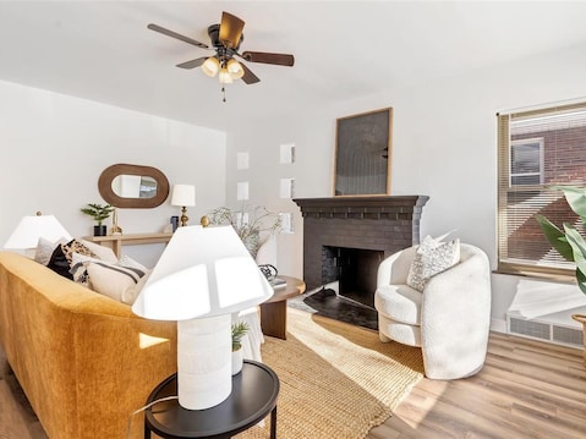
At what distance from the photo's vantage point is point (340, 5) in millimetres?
2113

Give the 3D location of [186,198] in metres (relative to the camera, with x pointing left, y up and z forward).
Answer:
(1.44, 0.29, 4.55)

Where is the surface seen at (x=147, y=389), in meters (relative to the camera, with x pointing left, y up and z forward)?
(0.55, -0.65, 1.29)

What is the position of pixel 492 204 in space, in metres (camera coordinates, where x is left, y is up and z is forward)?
(-1.85, 0.14, 2.85)

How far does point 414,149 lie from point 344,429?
8.87 feet

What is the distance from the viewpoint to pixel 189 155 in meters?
5.20

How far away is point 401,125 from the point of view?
11.3 ft

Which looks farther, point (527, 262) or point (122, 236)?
point (122, 236)

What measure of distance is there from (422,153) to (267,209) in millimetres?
2360

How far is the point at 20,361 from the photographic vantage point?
1877mm

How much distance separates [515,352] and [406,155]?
206 centimetres

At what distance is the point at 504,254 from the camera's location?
2.86 m

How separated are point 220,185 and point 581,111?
4.70m

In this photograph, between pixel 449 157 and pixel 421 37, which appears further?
pixel 449 157

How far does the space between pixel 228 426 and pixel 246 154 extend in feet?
14.8

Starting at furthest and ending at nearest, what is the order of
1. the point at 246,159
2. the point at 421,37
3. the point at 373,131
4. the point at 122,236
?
the point at 246,159
the point at 122,236
the point at 373,131
the point at 421,37

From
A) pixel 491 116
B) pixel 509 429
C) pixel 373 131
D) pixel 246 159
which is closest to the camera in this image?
pixel 509 429

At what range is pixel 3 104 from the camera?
3.67 meters

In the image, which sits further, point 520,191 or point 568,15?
point 520,191

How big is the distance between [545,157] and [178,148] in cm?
467

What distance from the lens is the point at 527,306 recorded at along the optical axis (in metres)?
2.64

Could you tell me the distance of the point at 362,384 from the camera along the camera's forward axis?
6.59ft

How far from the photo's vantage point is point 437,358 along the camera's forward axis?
206 centimetres
